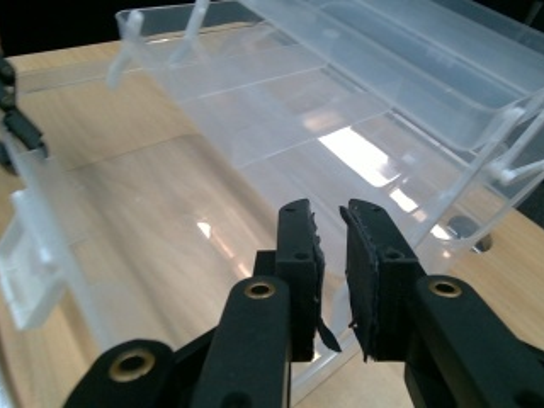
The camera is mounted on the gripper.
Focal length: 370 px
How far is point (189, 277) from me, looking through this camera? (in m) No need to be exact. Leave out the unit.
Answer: 0.32
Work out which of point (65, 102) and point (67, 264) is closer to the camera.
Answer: point (67, 264)
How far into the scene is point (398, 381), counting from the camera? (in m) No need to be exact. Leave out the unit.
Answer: 0.27
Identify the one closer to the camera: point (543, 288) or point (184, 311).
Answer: point (184, 311)
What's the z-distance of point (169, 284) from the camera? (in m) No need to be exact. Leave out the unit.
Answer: 0.31
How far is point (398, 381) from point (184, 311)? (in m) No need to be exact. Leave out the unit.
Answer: 0.17
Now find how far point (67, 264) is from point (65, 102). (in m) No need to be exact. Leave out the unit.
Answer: 0.32
